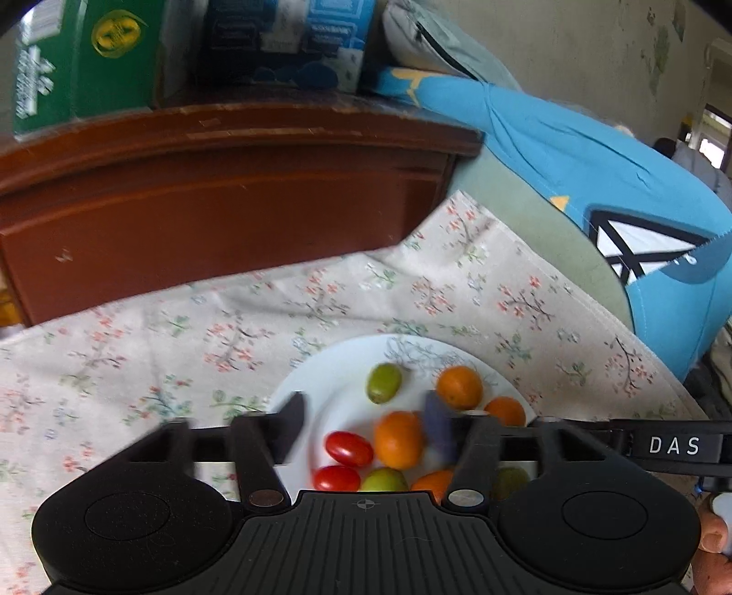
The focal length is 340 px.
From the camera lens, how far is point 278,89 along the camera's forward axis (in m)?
0.327

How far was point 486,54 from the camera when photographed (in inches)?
13.32

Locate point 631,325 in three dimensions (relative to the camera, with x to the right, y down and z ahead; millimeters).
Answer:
(220, 7, 223)

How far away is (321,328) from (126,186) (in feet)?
0.626

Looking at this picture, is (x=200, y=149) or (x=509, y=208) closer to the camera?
(x=200, y=149)

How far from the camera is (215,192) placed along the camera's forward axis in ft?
0.761

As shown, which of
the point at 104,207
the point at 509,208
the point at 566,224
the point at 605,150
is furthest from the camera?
the point at 509,208

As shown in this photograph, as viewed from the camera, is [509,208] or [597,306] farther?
[509,208]

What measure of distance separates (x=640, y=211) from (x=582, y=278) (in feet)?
0.274

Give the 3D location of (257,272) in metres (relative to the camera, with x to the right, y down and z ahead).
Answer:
(-0.102, -0.041, 0.304)

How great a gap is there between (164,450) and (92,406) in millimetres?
174

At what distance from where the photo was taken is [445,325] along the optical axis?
317 mm

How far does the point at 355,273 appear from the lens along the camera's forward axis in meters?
0.340

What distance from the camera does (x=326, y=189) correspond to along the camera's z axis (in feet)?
0.935

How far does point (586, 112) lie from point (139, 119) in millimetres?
1159

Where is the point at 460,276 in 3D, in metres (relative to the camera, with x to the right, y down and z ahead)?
(0.100, -0.043, 0.360)

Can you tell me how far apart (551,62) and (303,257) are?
101.0 cm

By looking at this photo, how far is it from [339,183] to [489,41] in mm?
740

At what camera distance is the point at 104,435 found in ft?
0.548

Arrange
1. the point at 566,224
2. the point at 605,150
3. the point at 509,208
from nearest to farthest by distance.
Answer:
1. the point at 605,150
2. the point at 566,224
3. the point at 509,208

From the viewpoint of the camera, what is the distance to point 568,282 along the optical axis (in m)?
0.259

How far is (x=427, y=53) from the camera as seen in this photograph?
1.075 feet

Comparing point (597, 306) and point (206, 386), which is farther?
point (597, 306)
